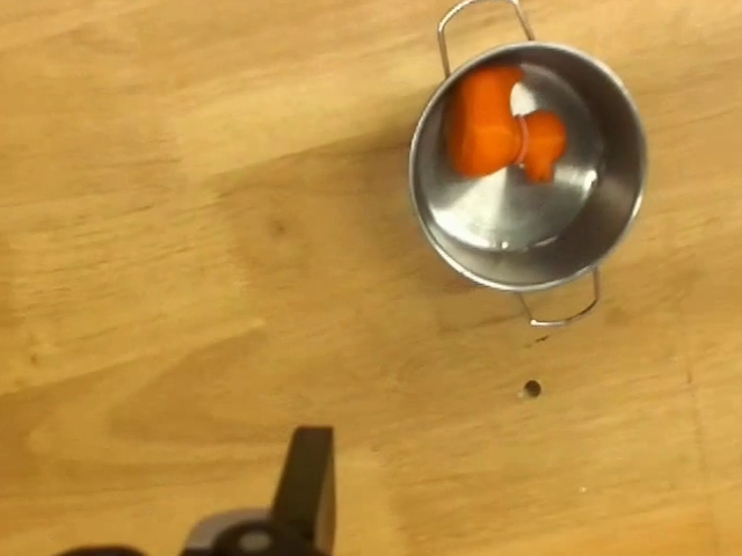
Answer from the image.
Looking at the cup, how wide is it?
104 millimeters.
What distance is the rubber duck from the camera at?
353 millimeters.
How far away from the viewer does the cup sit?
373 millimeters.
